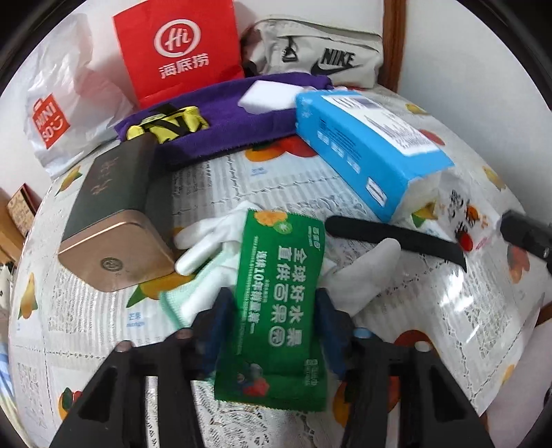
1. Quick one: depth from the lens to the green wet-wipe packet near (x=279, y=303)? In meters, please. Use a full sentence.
Looking through the camera, the green wet-wipe packet near (x=279, y=303) is about 0.107 m away.
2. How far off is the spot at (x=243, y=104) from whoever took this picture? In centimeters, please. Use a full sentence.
Looking through the camera, the spot at (x=243, y=104) is about 25.7 cm away.
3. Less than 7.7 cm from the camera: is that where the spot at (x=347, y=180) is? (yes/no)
no
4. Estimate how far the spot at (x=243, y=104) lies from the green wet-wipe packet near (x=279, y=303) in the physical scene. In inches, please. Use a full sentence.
Going straight from the green wet-wipe packet near (x=279, y=303) to the spot at (x=243, y=104) covers 10.9 in.
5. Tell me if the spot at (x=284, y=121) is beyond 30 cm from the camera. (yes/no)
no
